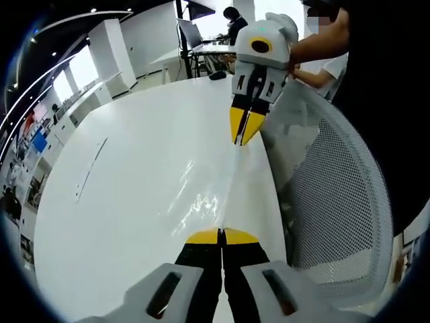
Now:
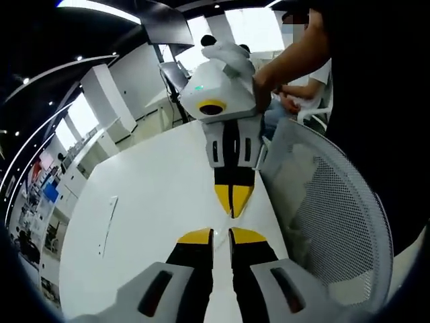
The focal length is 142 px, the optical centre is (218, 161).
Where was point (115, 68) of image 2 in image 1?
[126, 24]
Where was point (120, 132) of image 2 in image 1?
[119, 87]
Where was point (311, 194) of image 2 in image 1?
[310, 155]
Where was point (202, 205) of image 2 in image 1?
[195, 150]
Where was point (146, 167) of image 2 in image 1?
[142, 112]
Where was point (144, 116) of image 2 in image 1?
[146, 74]
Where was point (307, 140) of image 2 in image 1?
[314, 104]
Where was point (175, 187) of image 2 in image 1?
[169, 131]
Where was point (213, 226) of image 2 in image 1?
[203, 171]
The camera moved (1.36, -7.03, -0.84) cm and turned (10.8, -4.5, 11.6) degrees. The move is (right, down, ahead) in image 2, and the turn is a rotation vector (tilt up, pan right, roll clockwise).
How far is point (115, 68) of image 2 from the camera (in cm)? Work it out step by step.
Same point in image 1: (126, 24)
Lens distortion: too large to triangulate
Estimated depth ≈ 313.8 cm
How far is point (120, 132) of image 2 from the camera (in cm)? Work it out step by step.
Same point in image 1: (119, 87)
Lens distortion: too large to triangulate
Estimated depth ≈ 340.5 cm
